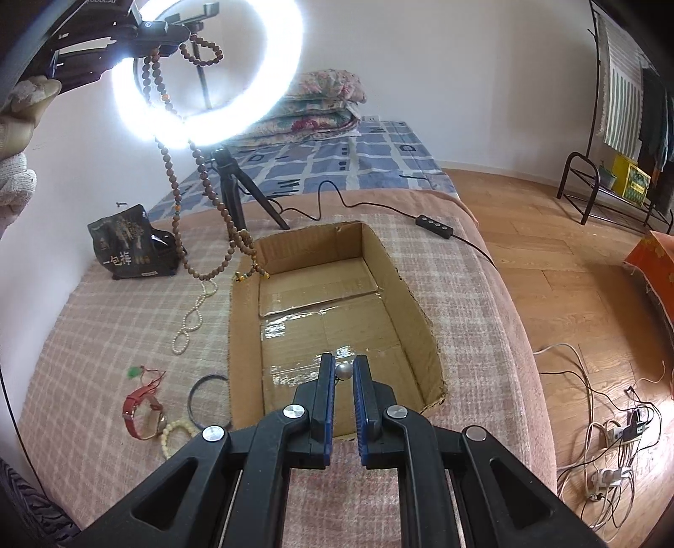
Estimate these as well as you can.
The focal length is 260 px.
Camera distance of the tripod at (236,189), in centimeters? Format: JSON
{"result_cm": 33.9}
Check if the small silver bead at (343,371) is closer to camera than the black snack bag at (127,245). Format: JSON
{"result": true}
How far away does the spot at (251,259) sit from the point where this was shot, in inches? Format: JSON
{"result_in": 13.2}
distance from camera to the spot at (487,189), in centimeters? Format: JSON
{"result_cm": 122.9}
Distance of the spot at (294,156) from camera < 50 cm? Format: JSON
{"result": false}
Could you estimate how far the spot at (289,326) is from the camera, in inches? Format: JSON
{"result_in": 11.9}
